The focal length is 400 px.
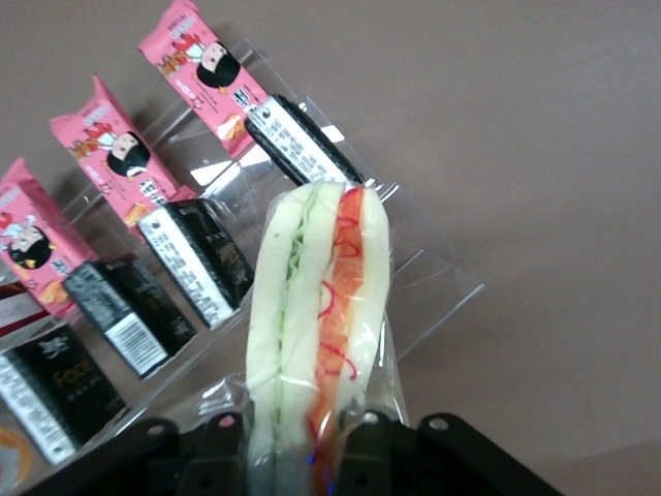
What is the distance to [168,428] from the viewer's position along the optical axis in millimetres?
105

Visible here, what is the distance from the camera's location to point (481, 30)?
1.136 ft

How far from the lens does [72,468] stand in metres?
0.090

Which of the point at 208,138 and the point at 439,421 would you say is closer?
the point at 439,421

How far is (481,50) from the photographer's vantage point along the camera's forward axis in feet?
1.140

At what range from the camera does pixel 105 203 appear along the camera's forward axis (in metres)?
0.360

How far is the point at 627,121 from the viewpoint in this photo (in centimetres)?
35.2

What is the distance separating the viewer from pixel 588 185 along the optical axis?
14.05 inches

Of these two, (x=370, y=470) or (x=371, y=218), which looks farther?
(x=371, y=218)

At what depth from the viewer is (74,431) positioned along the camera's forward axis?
235 mm

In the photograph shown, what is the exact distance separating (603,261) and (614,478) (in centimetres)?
21.2

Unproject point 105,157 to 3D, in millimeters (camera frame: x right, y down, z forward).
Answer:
(-170, -67, 292)

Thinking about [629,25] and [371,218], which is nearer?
[371,218]

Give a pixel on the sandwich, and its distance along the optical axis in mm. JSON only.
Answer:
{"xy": [319, 301], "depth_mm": 131}

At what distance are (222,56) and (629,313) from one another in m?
0.415

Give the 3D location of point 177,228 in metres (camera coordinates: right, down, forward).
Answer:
(-0.087, -0.011, 0.220)

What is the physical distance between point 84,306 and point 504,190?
33.5 centimetres

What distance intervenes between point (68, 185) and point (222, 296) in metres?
0.241
